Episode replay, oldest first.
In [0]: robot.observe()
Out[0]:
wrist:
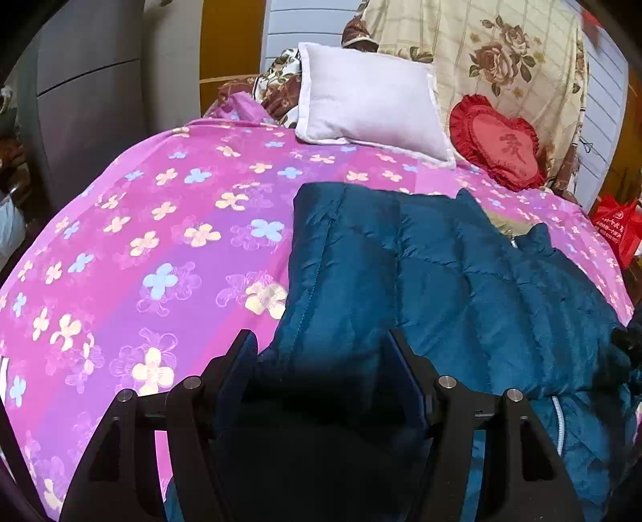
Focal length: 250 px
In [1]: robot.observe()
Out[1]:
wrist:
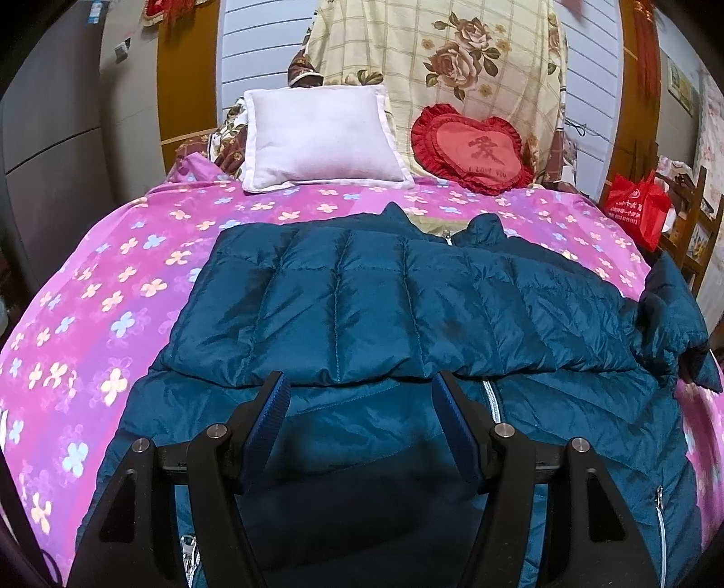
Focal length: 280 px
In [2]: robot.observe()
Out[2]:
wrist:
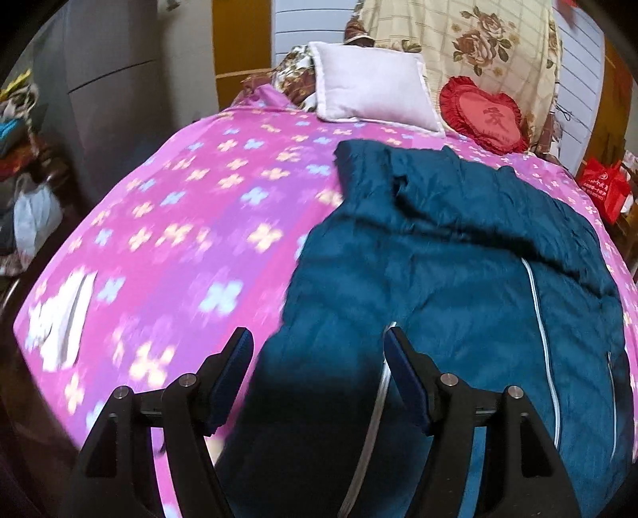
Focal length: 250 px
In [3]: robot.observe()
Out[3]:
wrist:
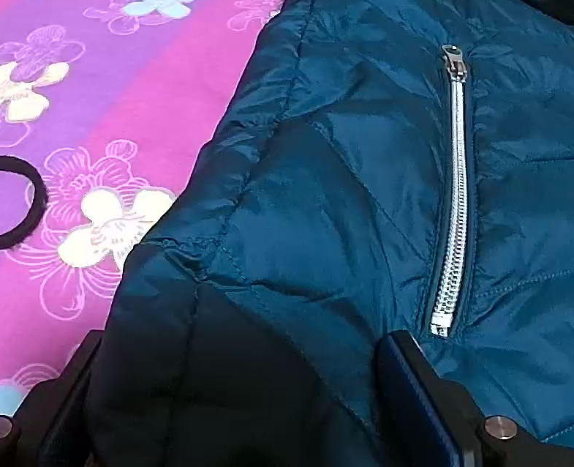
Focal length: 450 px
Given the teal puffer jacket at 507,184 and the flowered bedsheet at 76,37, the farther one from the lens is the flowered bedsheet.
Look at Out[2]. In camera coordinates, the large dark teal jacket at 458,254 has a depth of 0.229 m.
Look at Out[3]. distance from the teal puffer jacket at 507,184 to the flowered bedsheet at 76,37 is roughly 0.200 m
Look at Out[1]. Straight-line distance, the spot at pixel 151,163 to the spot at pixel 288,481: 1.516 m.
